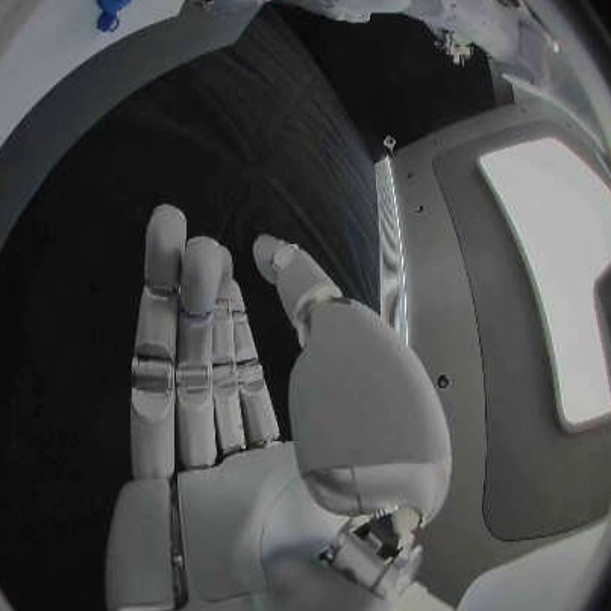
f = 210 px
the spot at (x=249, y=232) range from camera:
73.3 cm
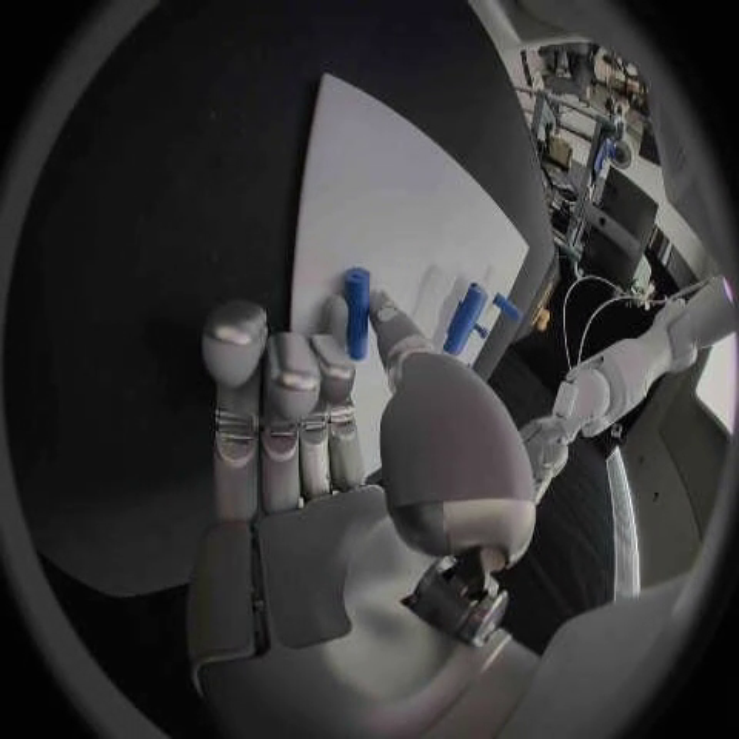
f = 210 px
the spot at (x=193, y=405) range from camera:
10.6 cm
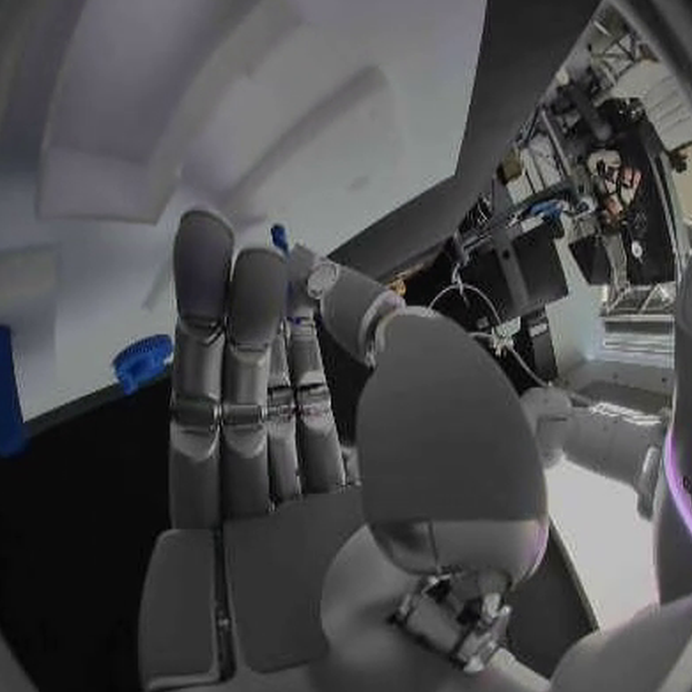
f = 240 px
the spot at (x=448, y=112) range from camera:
10.5 cm
